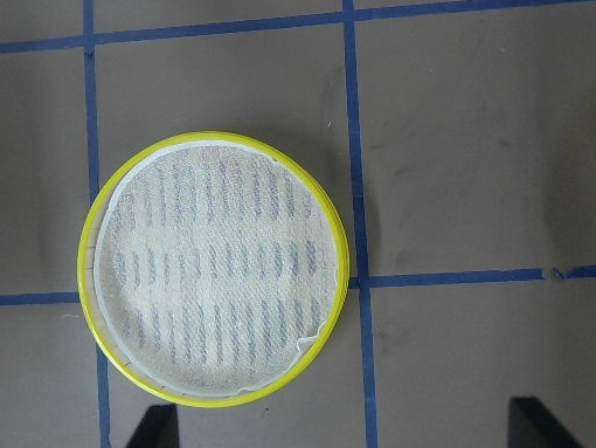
Seen from the camera, the surface at (570,324) lies at a depth of 0.464m.
The straight-line distance between the surface at (382,211) and the surface at (570,324) is 0.188m.
The camera is separated from the surface at (589,48) by 0.461m.
Looking through the camera, the surface at (331,83) is about 0.480m away.
The estimated distance from the surface at (533,321) to the surface at (589,48) is 0.241m.
The distance from the camera to the surface at (62,190) is 0.504m.
The distance between the lens and the surface at (533,321) is 0.467m.
